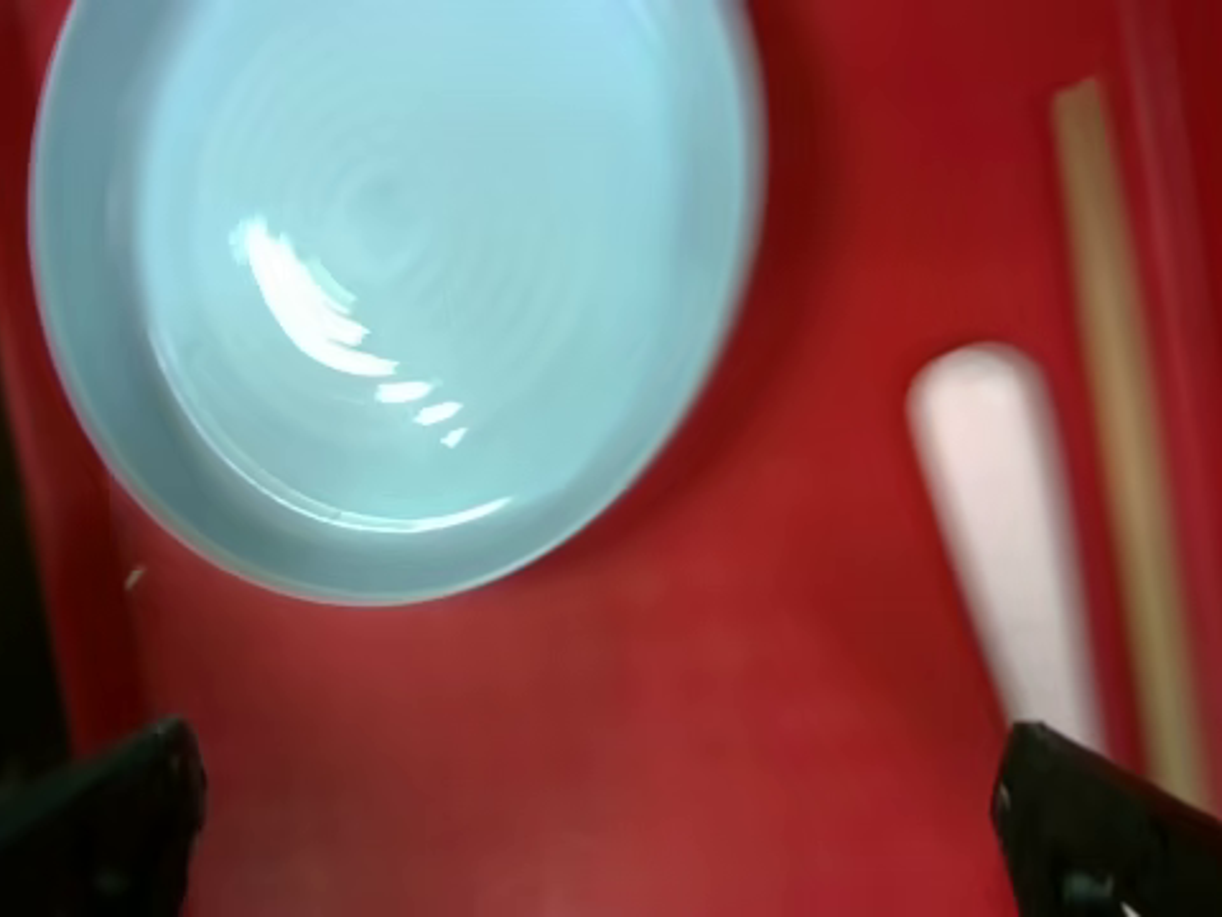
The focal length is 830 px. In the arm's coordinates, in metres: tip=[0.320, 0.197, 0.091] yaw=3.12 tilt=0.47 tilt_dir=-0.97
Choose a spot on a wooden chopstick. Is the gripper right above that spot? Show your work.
Wooden chopstick: pixel (1129, 411)
Spot straight below the gripper: (722, 586)
Offset right in the picture ≈ 0.081 m
Offset up in the picture ≈ 0.041 m
Picture right, in the arm's axes = (cos(yaw), sin(yaw)) = (cos(3.12), sin(3.12)) = (-1.000, 0.022)
Picture up, in the arm's axes = (-sin(yaw), cos(yaw)) = (-0.022, -1.000)
Move = offset right × picture right + offset up × picture up = 0.081 × (-1.000, 0.022) + 0.041 × (-0.022, -1.000) = (-0.082, -0.039) m
Goal = tip + move = (0.320, 0.197) + (-0.082, -0.039) = (0.238, 0.158) m
Length of the move = √((-0.082)² + (-0.039)²) = 0.091 m
Lined up (within 0.02 m)? 0.091 ≥ 0.02, so no
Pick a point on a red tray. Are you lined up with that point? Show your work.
Red tray: pixel (658, 666)
Spot straight below the gripper: (722, 586)
Offset right in the picture ≈ -0.015 m
Offset up in the picture ≈ -0.019 m
Picture right, in the arm's axes = (cos(yaw), sin(yaw)) = (cos(3.12), sin(3.12)) = (-1.000, 0.022)
Picture up, in the arm's axes = (-sin(yaw), cos(yaw)) = (-0.022, -1.000)
Move = offset right × picture right + offset up × picture up = -0.015 × (-1.000, 0.022) + (-0.019) × (-0.022, -1.000) = (0.015, 0.019) m
Goal = tip + move = (0.320, 0.197) + (0.015, 0.019) = (0.335, 0.216) m
Length of the move = √(0.015² + 0.019²) = 0.024 m
Lined up (within 0.02 m)? 0.024 ≥ 0.02, so no
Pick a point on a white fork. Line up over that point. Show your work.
White fork: pixel (1011, 561)
Spot straight below the gripper: (722, 586)
Offset right in the picture ≈ 0.061 m
Offset up in the picture ≈ 0.010 m
Picture right, in the arm's axes = (cos(yaw), sin(yaw)) = (cos(3.12), sin(3.12)) = (-1.000, 0.022)
Picture up, in the arm's axes = (-sin(yaw), cos(yaw)) = (-0.022, -1.000)
Move = offset right × picture right + offset up × picture up = 0.061 × (-1.000, 0.022) + 0.010 × (-0.022, -1.000) = (-0.061, -0.009) m
Goal = tip + move = (0.320, 0.197) + (-0.061, -0.009) = (0.259, 0.188) m
Length of the move = √((-0.061)² + (-0.009)²) = 0.062 m
Lined up before the move (within 0.02 m)? 0.062 ≥ 0.02, so no
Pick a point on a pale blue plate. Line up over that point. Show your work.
Pale blue plate: pixel (398, 284)
Spot straight below the gripper: (722, 586)
Offset right in the picture ≈ -0.081 m
Offset up in the picture ≈ 0.071 m
Picture right, in the arm's axes = (cos(yaw), sin(yaw)) = (cos(3.12), sin(3.12)) = (-1.000, 0.022)
Picture up, in the arm's axes = (-sin(yaw), cos(yaw)) = (-0.022, -1.000)
Move = offset right × picture right + offset up × picture up = -0.081 × (-1.000, 0.022) + 0.071 × (-0.022, -1.000) = (0.079, -0.073) m
Goal = tip + move = (0.320, 0.197) + (0.079, -0.073) = (0.399, 0.124) m
Length of the move = √(0.079² + (-0.073)²) = 0.108 m
Lined up before the move (within 0.02 m)? 0.108 ≥ 0.02, so no
